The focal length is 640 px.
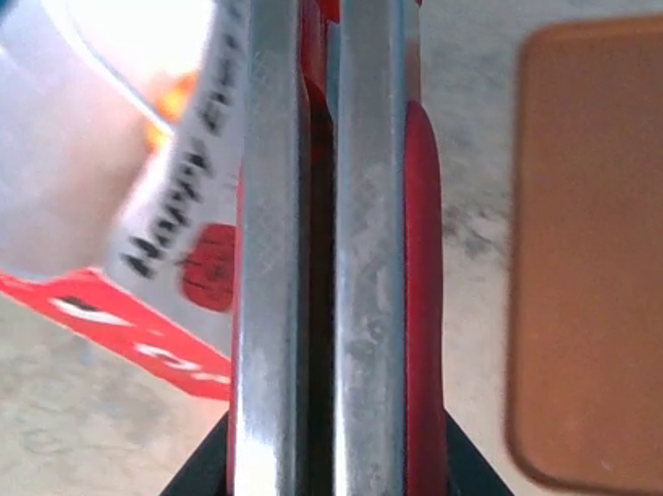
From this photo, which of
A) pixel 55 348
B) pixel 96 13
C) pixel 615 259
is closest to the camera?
pixel 96 13

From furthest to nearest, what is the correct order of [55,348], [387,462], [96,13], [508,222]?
[55,348] → [508,222] → [96,13] → [387,462]

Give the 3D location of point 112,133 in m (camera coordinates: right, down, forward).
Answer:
(-0.152, -0.080, 0.433)

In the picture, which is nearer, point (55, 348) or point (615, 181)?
point (615, 181)

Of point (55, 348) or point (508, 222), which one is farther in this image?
point (55, 348)

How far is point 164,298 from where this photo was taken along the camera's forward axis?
0.951ft

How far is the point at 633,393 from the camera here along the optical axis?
16.27 inches

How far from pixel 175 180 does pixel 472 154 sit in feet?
1.024

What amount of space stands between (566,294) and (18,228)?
36.1 centimetres

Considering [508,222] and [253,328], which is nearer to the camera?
[253,328]

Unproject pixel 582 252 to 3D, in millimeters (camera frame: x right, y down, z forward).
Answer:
(182, 3, 461)

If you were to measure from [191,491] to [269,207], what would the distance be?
0.033 m

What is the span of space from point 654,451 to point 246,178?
405mm

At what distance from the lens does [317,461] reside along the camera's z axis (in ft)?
0.251

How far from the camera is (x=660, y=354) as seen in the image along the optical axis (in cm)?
41.8

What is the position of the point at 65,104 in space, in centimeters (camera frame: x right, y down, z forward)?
(-16.9, -9.1, 39.5)

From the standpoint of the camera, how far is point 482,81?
0.554 metres

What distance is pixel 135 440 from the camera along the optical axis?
1.673 feet

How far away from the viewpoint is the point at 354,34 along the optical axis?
0.247ft

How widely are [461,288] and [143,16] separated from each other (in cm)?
29.5

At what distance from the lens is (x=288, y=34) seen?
0.258 feet

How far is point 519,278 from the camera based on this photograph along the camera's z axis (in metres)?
0.467

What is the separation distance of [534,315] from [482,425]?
85mm
